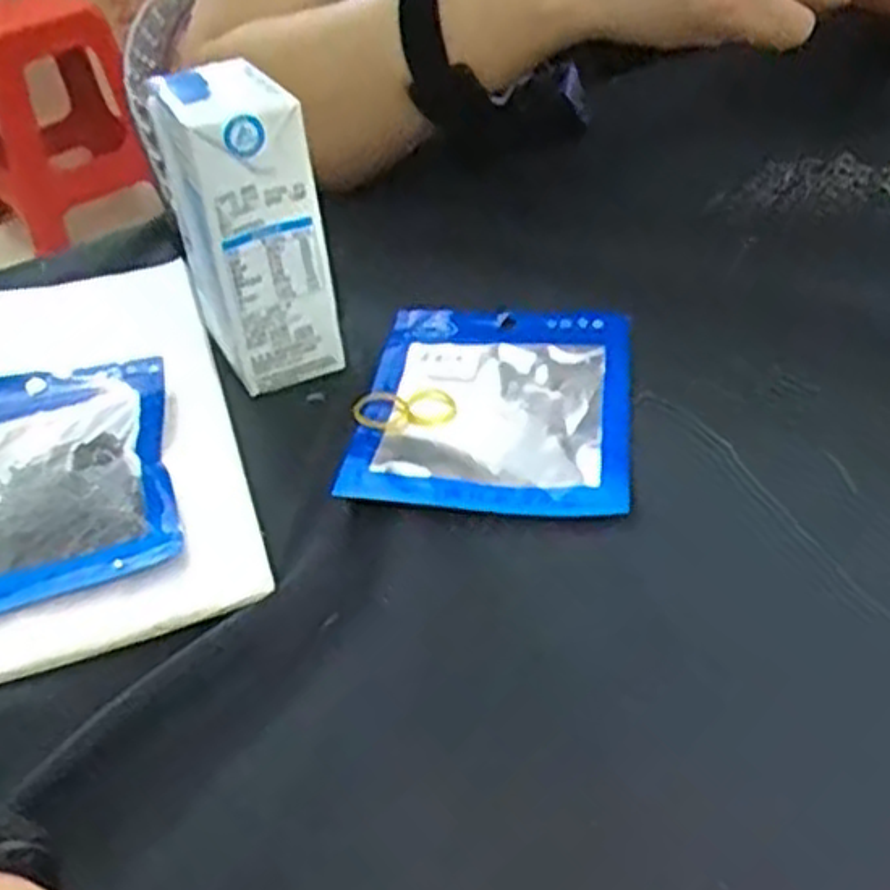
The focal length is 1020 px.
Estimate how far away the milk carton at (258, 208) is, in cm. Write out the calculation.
Edges: (211, 64), (295, 386)
True size: about 12.7 cm
Size in the image = sqrt((295 - 211)^2 + (386 - 64)^2) = 333 px
Distance = focal length * true size / size in the image = 1020 * 12.7 / 333 = 38.9 cm
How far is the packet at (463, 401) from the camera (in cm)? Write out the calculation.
Edges: (353, 413), (630, 413)
True size: about 10.4 cm
Size in the image = 630 - 353 = 277 px
Distance = focal length * true size / size in the image = 1020 * 10.4 / 277 = 38.3 cm
